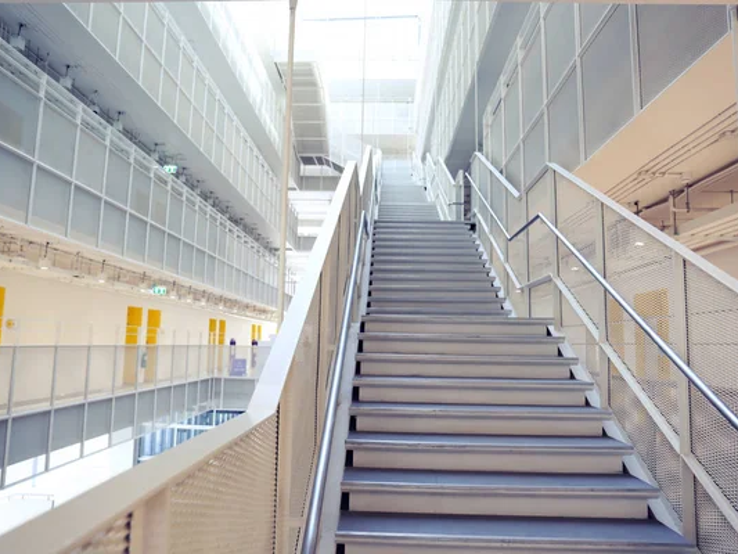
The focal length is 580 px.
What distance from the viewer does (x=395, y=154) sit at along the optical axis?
2939 cm

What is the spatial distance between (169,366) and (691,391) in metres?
9.93

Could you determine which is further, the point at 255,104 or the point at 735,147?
the point at 255,104

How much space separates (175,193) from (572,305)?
1001cm

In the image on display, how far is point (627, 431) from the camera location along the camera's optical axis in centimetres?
321

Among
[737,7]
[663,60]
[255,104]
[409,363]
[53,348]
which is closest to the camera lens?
[737,7]

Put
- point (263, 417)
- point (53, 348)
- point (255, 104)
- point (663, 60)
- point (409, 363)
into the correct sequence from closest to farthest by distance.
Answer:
point (263, 417) → point (663, 60) → point (409, 363) → point (53, 348) → point (255, 104)

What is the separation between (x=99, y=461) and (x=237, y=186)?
771 cm

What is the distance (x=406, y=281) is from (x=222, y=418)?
10408mm

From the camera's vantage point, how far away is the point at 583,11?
180 inches

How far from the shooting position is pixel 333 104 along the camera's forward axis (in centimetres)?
2460

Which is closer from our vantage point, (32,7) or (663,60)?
(663,60)

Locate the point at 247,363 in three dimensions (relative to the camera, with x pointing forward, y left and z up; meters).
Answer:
(14.50, 3.08, -2.18)

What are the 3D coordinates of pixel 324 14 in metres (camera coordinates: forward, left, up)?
(19.28, 1.49, 8.80)

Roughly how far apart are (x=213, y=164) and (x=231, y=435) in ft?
43.1

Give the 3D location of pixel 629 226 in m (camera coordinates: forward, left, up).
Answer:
(3.18, -1.43, 0.28)

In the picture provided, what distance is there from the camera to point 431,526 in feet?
8.77

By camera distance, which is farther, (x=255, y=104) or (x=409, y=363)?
(x=255, y=104)

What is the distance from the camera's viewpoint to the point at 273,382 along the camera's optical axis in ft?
5.75

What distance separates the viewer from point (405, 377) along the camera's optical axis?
396cm

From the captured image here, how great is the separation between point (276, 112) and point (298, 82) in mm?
1696

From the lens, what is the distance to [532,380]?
3.88 m

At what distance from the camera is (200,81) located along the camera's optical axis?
41.3 feet
